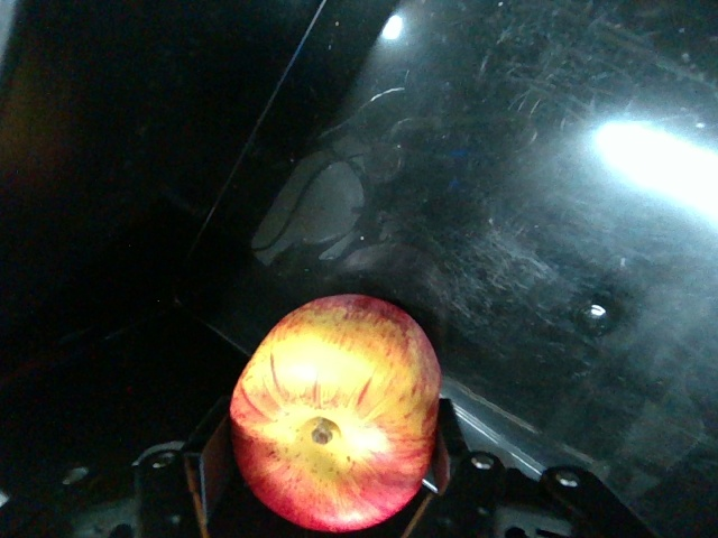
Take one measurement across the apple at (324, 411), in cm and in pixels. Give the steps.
Real size ≈ 6.4 cm
Edge pixels: (230, 402), (436, 422)
Size in pixels = √((436 - 230)² + (422 - 402)²) = 207 px
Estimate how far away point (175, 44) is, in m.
0.110
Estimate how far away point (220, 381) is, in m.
0.184
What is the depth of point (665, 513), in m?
0.179
